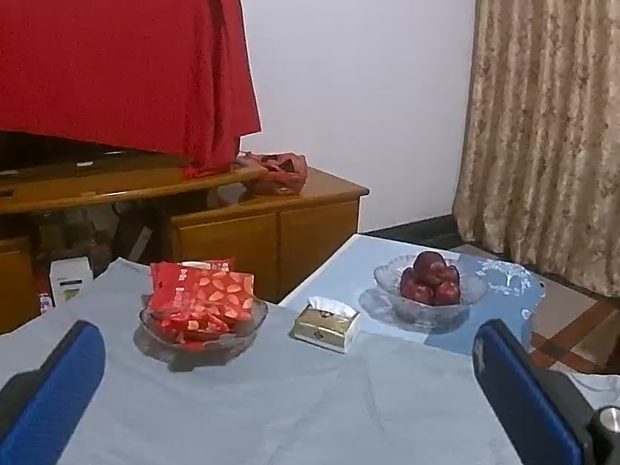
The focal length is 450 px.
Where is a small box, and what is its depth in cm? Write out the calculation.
Position in the image: (329, 324)
Edge pixels: (300, 314), (358, 333)
Size in pixels = sqrt((358 - 300)^2 + (333 - 314)^2) = 61 px
True size: about 12.6 cm
Depth = focal length * true size / size in pixels = 450 * 12.6 / 61 = 93.0 cm
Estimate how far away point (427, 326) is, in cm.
97.9
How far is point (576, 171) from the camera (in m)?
2.169
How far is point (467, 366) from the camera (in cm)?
80.8
